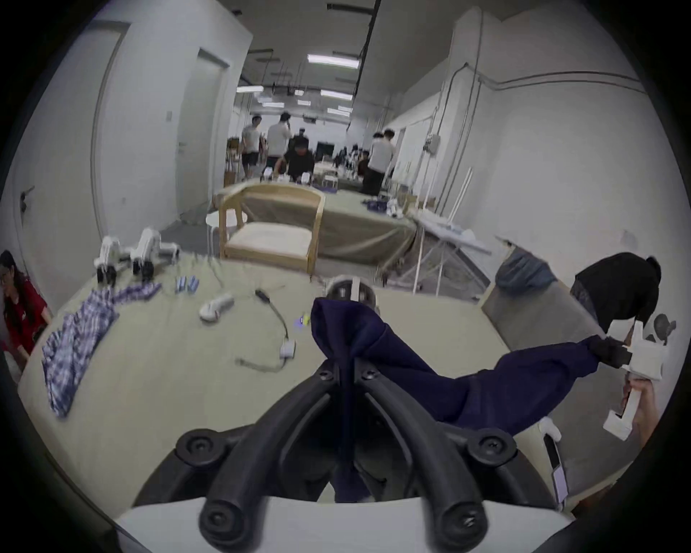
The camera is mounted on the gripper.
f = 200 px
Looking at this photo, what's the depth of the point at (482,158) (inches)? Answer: about 97.9 inches
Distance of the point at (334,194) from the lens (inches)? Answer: about 90.3 inches
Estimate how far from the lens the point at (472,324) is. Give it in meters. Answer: about 0.801 meters
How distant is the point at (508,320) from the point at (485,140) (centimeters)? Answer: about 331.2 centimeters
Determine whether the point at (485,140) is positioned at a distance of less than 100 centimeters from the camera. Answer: no
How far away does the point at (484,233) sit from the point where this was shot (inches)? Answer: about 99.4 inches
